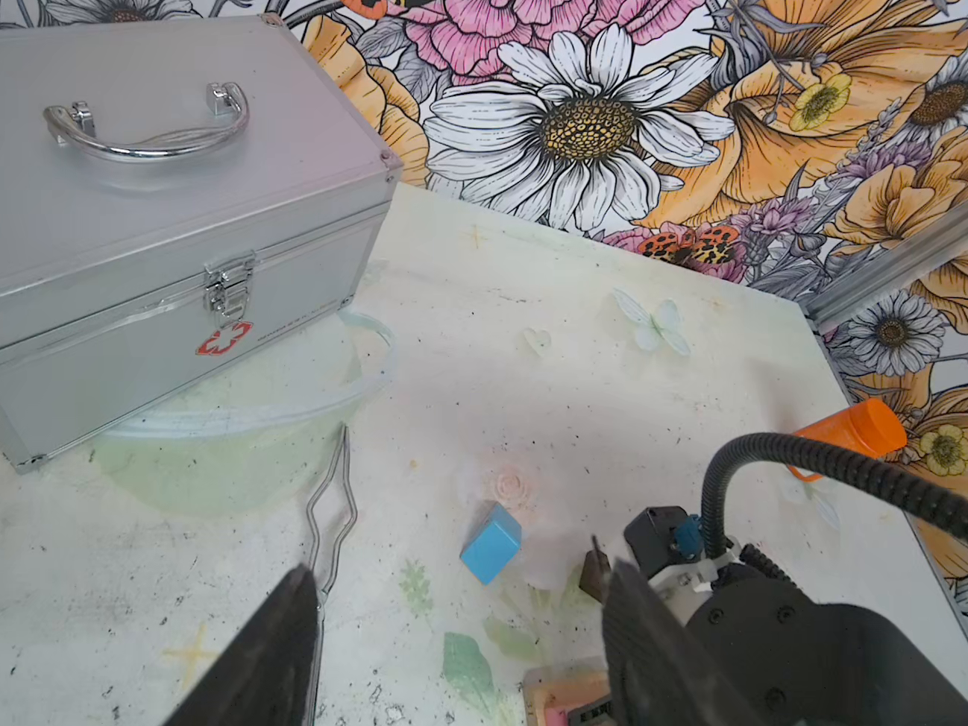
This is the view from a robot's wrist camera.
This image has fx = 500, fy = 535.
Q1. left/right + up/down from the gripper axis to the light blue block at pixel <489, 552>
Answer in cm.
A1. right 2.2 cm and down 23.4 cm

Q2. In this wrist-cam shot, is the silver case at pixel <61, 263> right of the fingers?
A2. no

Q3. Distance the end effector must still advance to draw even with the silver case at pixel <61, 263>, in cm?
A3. 14.4 cm

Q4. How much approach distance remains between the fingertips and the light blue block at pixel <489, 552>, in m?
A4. 0.200 m

